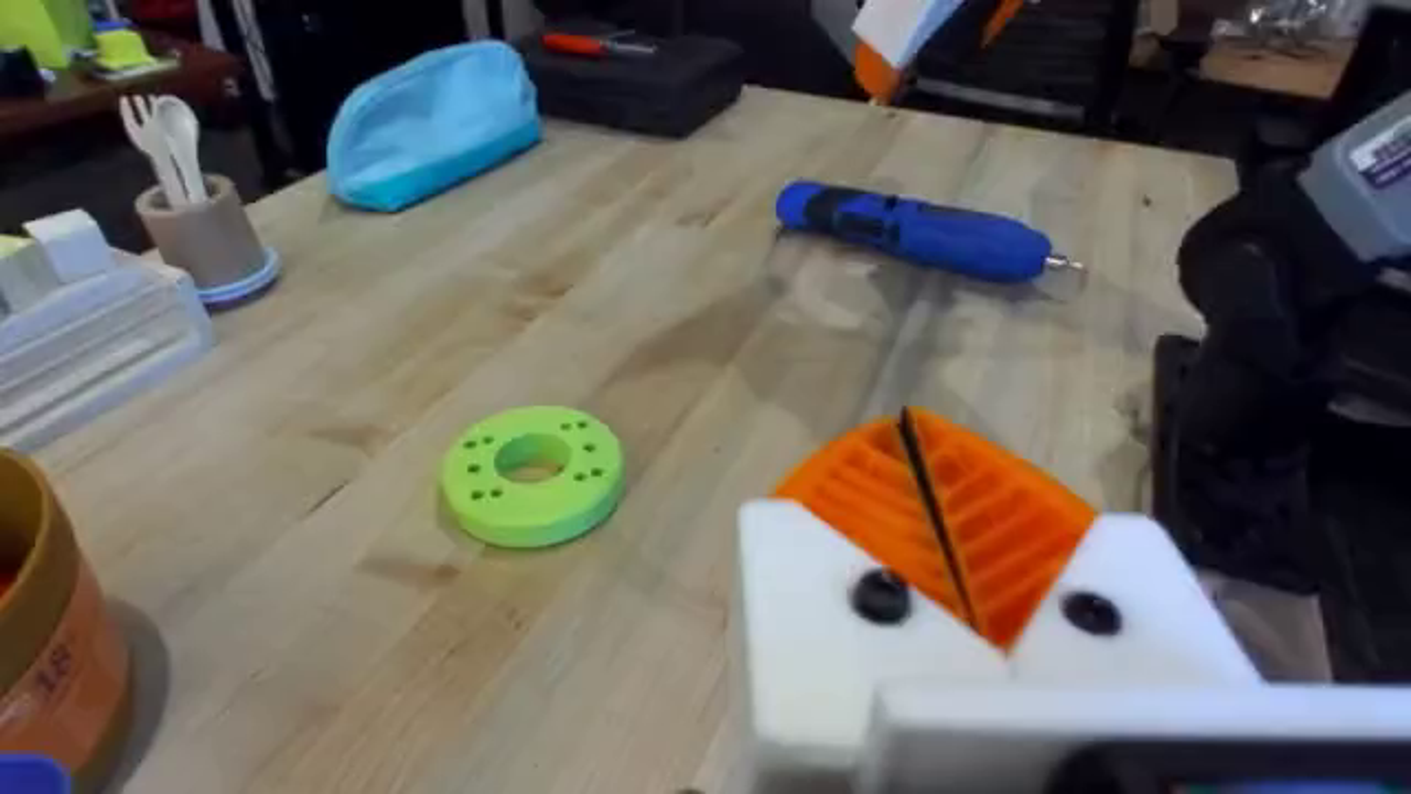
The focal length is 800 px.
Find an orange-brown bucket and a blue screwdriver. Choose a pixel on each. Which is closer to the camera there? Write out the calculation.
Orange-brown bucket: pixel (67, 693), depth ≈ 25.5 cm
Blue screwdriver: pixel (973, 243), depth ≈ 56.2 cm
Comparison: 25.5 < 56.2
Closer: orange-brown bucket
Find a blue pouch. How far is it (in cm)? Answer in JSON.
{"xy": [437, 120], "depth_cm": 68.3}
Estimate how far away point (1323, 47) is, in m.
1.646
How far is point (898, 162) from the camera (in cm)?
76.8
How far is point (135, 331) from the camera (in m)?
0.471
